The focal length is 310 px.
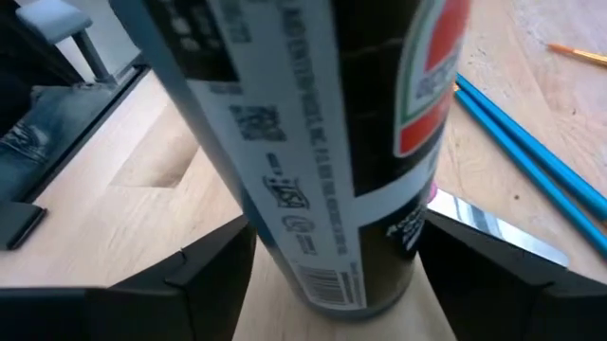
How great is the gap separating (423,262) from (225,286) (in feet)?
0.207

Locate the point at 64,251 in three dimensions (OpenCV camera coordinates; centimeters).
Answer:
(-13.3, 4.2, 16.7)

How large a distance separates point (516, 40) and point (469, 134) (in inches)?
4.04

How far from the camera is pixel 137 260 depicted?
154 mm

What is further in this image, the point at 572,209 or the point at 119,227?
the point at 119,227

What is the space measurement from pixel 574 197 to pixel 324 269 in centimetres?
11.9

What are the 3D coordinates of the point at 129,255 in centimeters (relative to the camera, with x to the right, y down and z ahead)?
(-9.0, 4.1, 15.7)

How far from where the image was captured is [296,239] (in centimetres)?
7.1

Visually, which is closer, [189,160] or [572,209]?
[572,209]

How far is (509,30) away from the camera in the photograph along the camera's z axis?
0.710 ft

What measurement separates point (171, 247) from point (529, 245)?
0.158m

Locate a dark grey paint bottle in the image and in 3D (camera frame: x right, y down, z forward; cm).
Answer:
(313, 143), at (0.1, -0.5, 4.9)

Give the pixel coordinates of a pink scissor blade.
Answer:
(474,223)

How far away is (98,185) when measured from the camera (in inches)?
7.77

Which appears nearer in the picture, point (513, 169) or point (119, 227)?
point (513, 169)

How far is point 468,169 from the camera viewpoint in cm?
14.9

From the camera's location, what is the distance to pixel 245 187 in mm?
61

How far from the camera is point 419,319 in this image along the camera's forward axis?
0.366 feet

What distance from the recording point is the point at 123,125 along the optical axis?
0.237m
